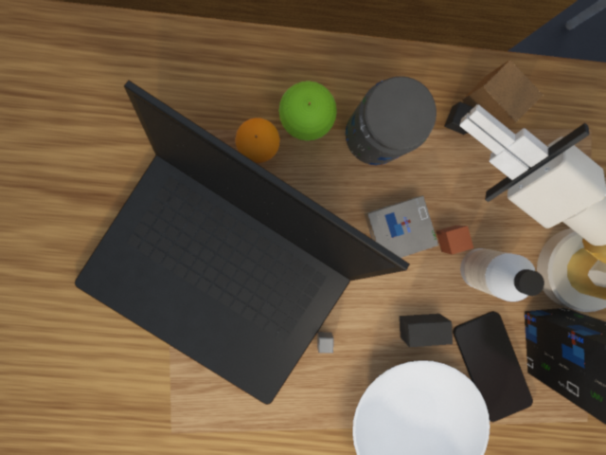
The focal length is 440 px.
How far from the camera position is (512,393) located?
2.138 feet

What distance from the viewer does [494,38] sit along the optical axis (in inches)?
43.92

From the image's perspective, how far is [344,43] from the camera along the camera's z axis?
634mm

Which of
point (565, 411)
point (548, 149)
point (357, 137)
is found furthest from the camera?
point (565, 411)

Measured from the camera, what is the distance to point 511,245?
65.3 cm

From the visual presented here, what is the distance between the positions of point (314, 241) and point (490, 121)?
236 mm

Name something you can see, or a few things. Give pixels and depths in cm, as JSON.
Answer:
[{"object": "block", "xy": [454, 239], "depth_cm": 60.6}, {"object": "phone", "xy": [492, 365], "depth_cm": 64.9}, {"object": "bowl", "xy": [421, 413], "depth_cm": 65.1}, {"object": "box", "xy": [402, 227], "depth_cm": 61.6}]

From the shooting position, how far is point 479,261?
0.597 metres

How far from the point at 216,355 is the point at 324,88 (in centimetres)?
39.7

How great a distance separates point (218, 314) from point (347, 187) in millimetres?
259

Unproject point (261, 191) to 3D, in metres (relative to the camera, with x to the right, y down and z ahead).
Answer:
(-0.045, -0.038, 0.478)

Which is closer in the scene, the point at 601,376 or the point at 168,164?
the point at 601,376

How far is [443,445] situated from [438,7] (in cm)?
88.1

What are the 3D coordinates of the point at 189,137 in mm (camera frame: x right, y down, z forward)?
(-115, -91, 450)

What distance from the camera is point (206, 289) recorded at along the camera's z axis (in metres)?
0.623

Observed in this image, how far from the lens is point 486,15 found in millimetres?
1002

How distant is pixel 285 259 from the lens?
0.627m

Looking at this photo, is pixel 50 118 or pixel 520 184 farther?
pixel 50 118
